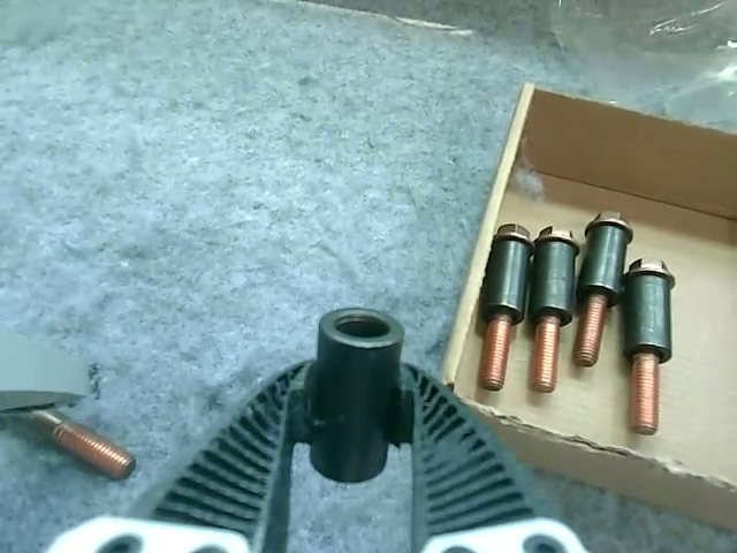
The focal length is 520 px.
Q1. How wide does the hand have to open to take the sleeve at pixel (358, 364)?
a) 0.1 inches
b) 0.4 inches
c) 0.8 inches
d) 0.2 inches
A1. c

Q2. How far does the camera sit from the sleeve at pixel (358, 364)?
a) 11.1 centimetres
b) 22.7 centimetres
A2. a

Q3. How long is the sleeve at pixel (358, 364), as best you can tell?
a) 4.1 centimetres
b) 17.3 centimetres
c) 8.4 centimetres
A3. a

